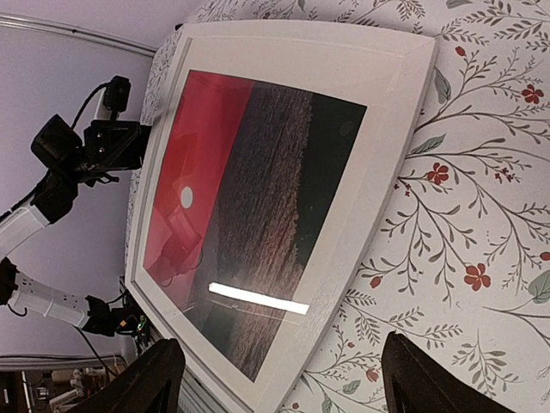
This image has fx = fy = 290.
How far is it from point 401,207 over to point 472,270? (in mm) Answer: 70
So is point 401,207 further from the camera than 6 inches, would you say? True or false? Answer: true
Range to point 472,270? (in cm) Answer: 16.0
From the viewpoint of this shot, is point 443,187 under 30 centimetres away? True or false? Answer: true
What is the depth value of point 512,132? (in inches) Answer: 5.6
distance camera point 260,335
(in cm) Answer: 28.7
